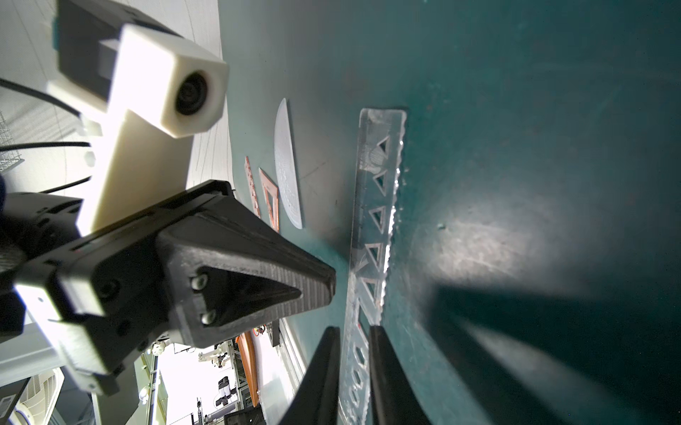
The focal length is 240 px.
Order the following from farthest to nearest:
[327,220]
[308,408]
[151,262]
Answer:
[327,220] > [151,262] > [308,408]

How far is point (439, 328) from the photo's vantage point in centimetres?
9.3

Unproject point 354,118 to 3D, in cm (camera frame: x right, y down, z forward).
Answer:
(0.5, -4.4, 12.5)

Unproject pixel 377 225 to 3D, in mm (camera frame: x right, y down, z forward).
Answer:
(16, 8, 118)

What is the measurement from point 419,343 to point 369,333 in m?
0.029

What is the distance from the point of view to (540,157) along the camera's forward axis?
6.1 centimetres

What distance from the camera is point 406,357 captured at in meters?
0.112

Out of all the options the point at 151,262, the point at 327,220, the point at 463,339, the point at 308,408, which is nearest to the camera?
the point at 308,408

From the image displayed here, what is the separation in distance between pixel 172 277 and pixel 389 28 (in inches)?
5.56

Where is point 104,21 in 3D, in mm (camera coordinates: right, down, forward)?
(-85, -62, 84)

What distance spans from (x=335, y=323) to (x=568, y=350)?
13.3 cm

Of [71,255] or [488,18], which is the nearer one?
[488,18]

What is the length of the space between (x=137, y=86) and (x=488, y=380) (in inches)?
6.15

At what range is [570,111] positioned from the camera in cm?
5.5

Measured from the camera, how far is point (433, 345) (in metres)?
0.097

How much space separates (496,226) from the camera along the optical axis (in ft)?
0.236

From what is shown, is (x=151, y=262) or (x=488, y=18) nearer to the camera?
(x=488, y=18)

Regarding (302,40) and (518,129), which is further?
(302,40)

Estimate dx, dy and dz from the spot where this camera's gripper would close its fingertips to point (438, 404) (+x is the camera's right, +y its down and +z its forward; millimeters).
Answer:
(34, 24, 4)

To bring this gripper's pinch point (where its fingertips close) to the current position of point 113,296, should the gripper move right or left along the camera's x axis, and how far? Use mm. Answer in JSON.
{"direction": "left", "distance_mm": 98}

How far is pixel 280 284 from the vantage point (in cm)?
13.0

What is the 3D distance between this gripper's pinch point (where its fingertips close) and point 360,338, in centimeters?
4.8

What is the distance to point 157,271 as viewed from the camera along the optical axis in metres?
0.112

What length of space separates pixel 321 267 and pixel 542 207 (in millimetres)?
91

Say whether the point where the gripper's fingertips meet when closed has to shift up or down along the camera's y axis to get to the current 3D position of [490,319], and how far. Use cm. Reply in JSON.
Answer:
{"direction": "up", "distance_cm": 1.8}

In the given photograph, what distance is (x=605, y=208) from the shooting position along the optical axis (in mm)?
52

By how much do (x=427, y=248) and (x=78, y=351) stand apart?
0.146 metres
